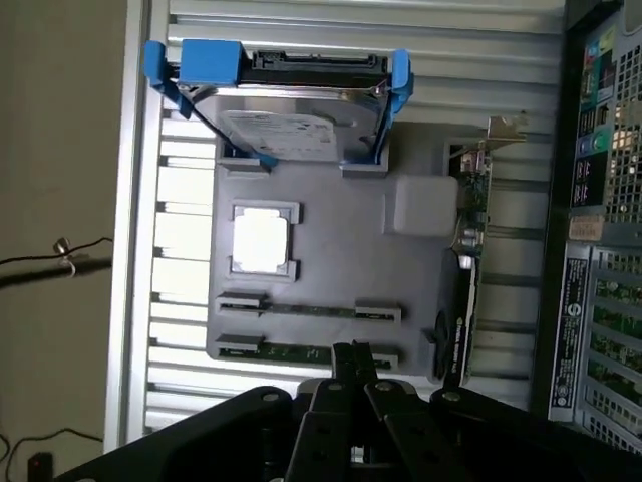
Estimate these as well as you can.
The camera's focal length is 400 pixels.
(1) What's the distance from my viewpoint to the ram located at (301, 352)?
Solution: 31.8 centimeters
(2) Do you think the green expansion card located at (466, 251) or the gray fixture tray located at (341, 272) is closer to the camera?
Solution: the green expansion card
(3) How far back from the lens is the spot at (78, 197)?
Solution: 122.3 centimeters
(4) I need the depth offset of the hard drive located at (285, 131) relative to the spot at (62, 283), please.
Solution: -100.4 centimeters
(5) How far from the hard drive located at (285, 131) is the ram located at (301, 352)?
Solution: 17.6 centimeters
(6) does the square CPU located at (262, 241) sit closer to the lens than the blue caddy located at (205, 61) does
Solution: nope
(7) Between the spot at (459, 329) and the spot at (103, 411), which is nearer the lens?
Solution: the spot at (459, 329)
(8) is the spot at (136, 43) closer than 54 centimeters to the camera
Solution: yep
